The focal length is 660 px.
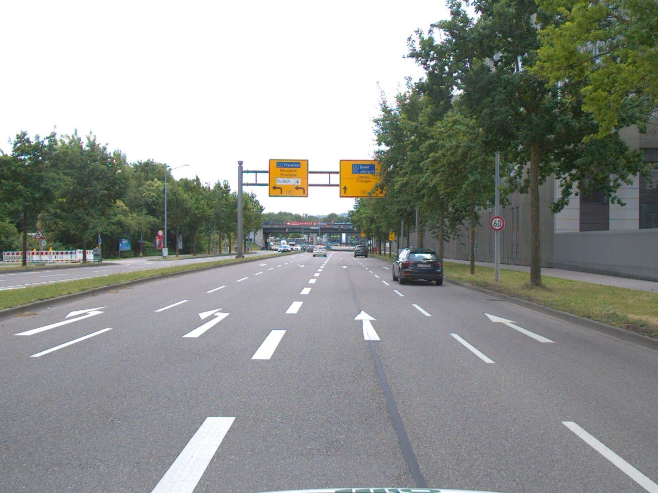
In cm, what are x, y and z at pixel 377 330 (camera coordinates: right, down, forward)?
(87, 143, 1181)

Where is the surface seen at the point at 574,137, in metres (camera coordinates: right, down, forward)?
(7.82, -3.31, 20.90)

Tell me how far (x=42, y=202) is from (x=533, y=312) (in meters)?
34.8

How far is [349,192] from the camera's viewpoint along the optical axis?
179ft

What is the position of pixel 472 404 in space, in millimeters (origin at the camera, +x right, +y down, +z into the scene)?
(1384, 1455, 6367)

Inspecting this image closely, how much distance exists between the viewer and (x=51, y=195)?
4249 cm

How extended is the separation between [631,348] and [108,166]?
48714 millimetres

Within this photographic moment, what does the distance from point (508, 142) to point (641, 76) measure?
8332 mm

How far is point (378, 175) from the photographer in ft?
159

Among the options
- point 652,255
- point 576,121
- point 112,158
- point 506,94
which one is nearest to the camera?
point 576,121

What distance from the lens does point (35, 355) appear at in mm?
8850

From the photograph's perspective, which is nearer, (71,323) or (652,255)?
(71,323)

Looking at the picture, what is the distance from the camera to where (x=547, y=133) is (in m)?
20.5

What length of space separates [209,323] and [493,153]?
1559 centimetres

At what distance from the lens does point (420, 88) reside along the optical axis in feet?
67.9

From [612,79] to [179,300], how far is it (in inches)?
455

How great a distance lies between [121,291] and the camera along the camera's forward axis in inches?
791

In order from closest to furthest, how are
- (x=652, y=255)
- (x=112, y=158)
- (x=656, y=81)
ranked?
(x=656, y=81), (x=652, y=255), (x=112, y=158)

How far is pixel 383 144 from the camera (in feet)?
157

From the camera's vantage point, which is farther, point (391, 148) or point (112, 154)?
point (112, 154)

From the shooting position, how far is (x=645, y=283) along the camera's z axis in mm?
25476

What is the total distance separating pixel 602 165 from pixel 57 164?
33.3 metres

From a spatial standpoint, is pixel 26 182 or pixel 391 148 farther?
pixel 391 148
